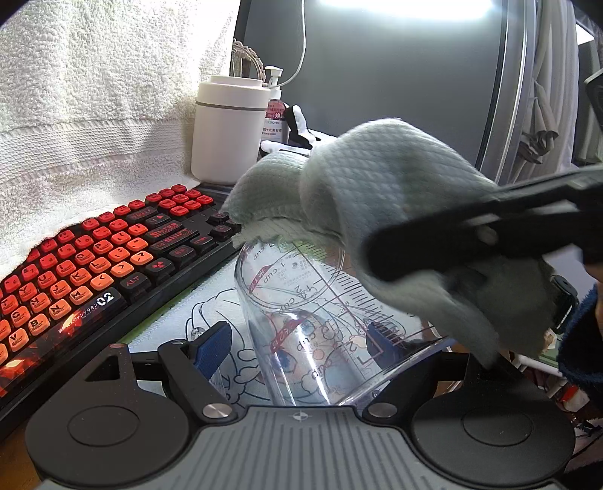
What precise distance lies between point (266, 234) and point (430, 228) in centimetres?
6.8

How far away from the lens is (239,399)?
0.130 metres

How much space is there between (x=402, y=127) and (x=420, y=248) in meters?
0.042

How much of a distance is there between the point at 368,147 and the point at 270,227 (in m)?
0.052

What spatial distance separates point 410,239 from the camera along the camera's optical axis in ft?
0.246

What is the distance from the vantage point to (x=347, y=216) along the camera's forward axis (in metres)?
0.082

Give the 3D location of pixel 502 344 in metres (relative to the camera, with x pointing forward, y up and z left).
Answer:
(0.074, -0.028, -0.067)

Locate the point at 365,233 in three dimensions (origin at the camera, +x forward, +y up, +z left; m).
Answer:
(0.081, 0.008, -0.018)

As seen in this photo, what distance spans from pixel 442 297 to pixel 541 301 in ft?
0.115

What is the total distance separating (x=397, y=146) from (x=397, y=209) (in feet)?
0.070

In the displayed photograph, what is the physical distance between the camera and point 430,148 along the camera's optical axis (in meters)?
0.077

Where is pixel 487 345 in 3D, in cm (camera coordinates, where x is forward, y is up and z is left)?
(7.0, -2.6, -5.7)

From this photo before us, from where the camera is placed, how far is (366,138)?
84mm

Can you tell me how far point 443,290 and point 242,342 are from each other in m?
0.124

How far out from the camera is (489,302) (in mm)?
71

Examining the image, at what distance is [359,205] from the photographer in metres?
0.081

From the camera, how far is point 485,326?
0.071 meters

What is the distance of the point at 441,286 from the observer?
0.073 m
